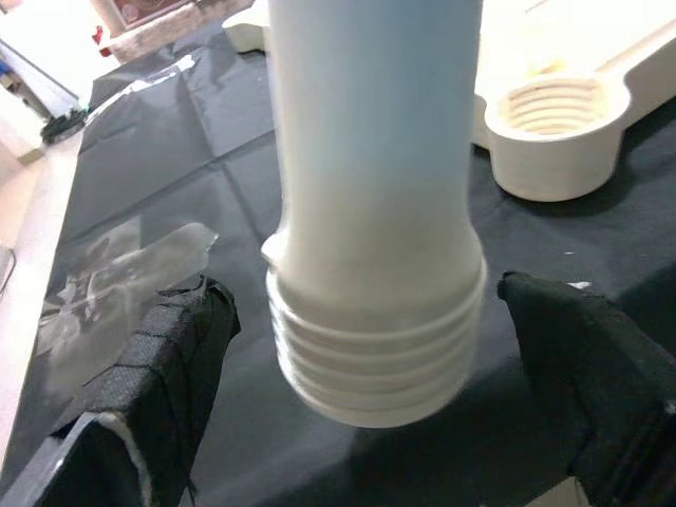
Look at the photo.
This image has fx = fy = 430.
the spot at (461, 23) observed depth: 69 millimetres.
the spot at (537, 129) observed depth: 209 millimetres.
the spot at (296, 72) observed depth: 73 millimetres.
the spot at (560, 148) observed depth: 181 millimetres.
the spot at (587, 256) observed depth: 180 millimetres.
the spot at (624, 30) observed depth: 239 millimetres.
